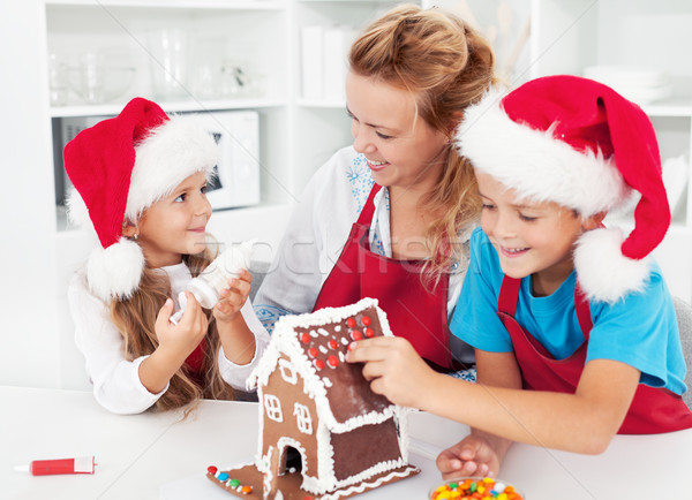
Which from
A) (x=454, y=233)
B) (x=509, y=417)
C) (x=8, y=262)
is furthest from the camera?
(x=8, y=262)

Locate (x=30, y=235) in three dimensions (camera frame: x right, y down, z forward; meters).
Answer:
(-0.84, -0.04, 2.01)

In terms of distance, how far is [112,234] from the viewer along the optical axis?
1.16 m

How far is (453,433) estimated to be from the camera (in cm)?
101

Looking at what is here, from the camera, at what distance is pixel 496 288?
1.08 meters

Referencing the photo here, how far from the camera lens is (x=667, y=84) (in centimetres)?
221

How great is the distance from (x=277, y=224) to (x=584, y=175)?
1869 mm

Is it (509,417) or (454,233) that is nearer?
(509,417)

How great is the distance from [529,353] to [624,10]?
1681 mm

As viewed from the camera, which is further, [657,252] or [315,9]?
[315,9]

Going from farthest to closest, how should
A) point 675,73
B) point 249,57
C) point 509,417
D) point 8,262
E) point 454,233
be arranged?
point 249,57
point 675,73
point 8,262
point 454,233
point 509,417

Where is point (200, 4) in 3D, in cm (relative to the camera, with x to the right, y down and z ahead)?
(-47, -79, 241)

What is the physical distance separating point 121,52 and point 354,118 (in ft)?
4.94

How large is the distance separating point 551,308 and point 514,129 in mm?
261

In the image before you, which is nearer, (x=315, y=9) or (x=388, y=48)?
(x=388, y=48)

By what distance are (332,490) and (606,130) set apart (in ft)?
1.73

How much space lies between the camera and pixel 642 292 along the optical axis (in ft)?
2.99

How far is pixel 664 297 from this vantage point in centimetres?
98

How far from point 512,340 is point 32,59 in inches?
60.1

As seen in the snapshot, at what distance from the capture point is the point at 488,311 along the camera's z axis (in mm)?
1078

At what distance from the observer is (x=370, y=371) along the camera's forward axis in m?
0.82

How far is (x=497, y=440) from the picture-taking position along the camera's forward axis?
94 cm

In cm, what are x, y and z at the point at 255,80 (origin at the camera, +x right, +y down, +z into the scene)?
(-32, -60, 267)
